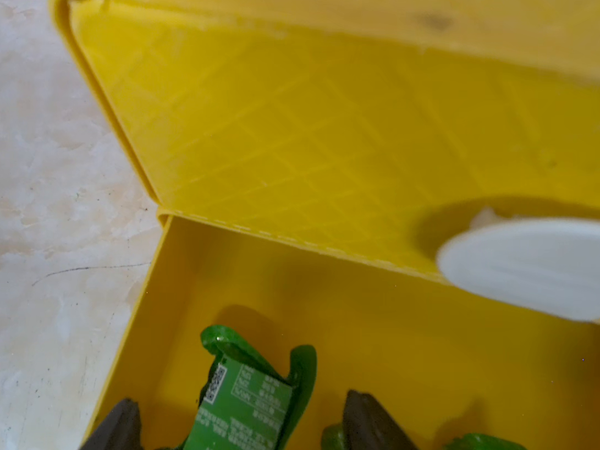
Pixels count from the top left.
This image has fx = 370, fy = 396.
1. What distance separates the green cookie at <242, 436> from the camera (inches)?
5.6 in.
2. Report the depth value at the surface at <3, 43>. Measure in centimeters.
33.0 cm.
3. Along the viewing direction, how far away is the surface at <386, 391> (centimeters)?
17.0 cm.
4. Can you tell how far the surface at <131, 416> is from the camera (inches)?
3.2 in.
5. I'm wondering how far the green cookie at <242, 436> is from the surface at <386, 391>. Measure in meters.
0.065 m.
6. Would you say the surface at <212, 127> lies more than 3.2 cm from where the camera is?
Yes.
